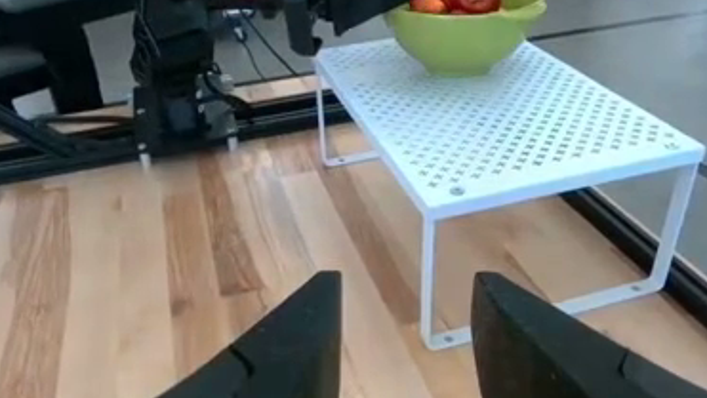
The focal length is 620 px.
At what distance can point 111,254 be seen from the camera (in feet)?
1.96

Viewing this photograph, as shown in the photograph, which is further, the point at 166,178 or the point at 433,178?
the point at 166,178

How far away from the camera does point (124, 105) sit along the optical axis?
864 millimetres

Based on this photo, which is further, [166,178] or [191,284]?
[166,178]

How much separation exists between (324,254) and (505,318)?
1.643ft

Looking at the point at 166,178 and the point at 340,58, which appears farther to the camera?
the point at 166,178

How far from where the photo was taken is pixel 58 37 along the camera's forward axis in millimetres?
921

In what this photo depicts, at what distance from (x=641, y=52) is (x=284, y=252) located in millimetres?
3426

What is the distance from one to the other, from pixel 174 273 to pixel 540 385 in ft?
1.74

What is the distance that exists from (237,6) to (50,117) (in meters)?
0.41

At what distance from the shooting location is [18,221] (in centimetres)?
65.4

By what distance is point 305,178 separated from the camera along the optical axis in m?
0.70

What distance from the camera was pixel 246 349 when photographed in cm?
7.4

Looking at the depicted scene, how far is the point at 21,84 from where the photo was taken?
0.91 meters

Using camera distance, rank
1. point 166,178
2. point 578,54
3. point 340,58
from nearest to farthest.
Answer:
point 340,58 → point 166,178 → point 578,54

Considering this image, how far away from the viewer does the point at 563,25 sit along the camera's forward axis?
12.668 ft

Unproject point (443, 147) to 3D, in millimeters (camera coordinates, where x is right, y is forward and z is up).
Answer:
(68, 468, 39)

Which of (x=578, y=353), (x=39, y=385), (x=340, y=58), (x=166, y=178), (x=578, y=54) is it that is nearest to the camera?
(x=578, y=353)

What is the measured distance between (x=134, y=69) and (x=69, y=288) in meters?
0.29

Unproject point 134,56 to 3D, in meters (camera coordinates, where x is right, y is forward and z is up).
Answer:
(-0.256, 0.717, 0.167)

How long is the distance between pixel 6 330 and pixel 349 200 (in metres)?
0.34

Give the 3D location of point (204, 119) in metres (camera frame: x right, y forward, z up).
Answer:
(-0.183, 0.758, 0.099)

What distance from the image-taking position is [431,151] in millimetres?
463
